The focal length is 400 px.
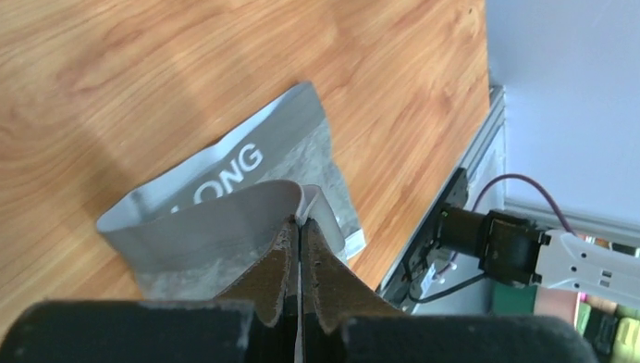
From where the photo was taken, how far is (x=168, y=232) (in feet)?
0.696

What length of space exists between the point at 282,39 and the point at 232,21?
47 millimetres

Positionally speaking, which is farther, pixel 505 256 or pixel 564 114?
pixel 564 114

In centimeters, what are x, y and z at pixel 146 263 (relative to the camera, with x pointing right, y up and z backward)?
(-9.6, -4.5, -21.7)

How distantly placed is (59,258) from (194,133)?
0.100 meters

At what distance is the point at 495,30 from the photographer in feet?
2.220

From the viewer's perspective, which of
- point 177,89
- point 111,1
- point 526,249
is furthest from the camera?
point 526,249

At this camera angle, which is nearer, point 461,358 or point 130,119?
point 461,358

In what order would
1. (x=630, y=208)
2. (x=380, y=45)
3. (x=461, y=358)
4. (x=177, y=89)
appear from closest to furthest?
(x=461, y=358) → (x=177, y=89) → (x=380, y=45) → (x=630, y=208)

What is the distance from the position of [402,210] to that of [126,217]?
35.1cm

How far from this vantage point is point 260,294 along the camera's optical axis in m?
0.080

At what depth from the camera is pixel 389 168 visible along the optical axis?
1.483 ft

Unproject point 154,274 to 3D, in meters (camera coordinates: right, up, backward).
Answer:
(-0.094, -0.053, -0.222)

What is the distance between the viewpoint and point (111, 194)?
0.210 metres

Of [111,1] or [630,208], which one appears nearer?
[111,1]

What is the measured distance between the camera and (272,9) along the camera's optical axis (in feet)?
0.898

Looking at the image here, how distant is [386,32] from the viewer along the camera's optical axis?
0.394m

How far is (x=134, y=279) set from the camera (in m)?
0.230

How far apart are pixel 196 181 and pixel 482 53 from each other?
20.75 inches

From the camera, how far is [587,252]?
44.7 centimetres

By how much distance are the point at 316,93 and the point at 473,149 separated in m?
0.439

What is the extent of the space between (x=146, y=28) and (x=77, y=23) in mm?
35

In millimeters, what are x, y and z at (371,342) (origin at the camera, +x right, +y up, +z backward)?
(4, -13, -33)
